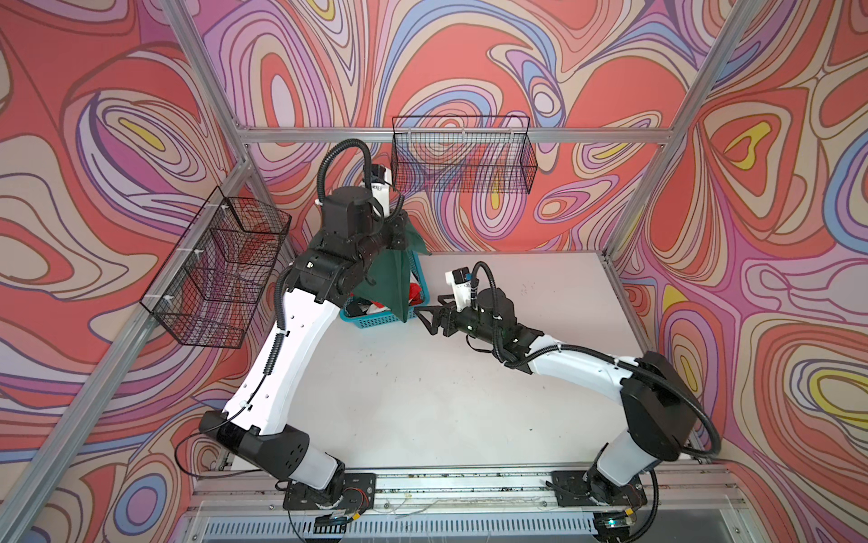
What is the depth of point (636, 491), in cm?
73.9
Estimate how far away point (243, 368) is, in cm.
97.5
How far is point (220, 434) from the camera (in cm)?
42.7
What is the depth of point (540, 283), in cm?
116.5
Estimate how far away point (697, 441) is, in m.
0.865
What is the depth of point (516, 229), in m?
1.216
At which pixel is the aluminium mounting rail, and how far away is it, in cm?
(507, 507), 72.9 cm
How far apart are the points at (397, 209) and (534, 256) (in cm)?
87.0
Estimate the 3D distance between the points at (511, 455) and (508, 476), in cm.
4.7
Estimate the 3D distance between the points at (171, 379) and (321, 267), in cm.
52.9
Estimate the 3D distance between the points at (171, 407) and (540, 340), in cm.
77.2
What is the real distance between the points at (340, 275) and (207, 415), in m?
0.231
